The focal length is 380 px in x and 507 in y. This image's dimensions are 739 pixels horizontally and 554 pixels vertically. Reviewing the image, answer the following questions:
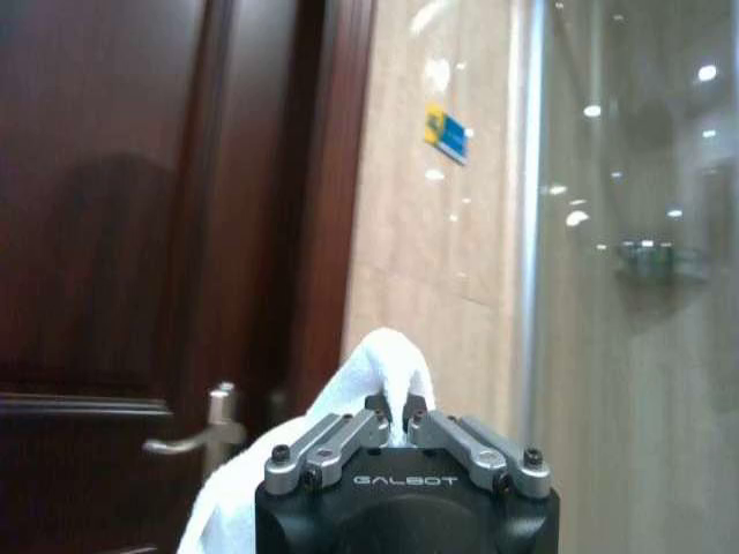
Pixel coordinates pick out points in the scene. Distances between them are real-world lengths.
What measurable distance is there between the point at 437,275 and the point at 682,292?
0.462 metres

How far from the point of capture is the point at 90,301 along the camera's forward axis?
0.463 metres

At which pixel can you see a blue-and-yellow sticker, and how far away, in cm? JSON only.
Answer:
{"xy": [448, 133], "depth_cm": 78.7}

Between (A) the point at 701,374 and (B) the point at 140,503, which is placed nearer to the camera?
(B) the point at 140,503

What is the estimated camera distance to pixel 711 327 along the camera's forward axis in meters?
0.672

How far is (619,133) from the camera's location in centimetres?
84.5

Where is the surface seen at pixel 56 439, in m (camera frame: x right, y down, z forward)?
(-0.377, 0.141, 0.433)

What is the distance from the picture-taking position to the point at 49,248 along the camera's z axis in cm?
44.3

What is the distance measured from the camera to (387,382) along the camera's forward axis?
0.187 meters

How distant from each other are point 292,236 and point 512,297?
56.9 centimetres

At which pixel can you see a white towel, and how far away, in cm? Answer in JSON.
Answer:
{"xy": [363, 374], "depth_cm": 20.2}

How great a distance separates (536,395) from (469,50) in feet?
2.007

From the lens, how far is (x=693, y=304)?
0.696 m

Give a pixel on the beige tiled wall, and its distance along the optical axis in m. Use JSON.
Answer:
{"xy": [439, 254], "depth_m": 0.748}

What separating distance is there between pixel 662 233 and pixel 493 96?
0.420 meters

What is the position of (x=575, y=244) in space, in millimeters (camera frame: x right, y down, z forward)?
(460, -60, 875)

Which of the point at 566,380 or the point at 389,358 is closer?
the point at 389,358

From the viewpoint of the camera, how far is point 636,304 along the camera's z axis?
30.01 inches

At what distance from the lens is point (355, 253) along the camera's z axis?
0.612 meters

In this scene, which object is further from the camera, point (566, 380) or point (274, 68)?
point (566, 380)

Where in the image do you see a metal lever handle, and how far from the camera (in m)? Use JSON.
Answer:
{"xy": [195, 441], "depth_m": 0.509}

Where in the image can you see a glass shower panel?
(635, 290)

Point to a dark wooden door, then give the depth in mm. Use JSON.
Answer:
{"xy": [139, 230], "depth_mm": 497}
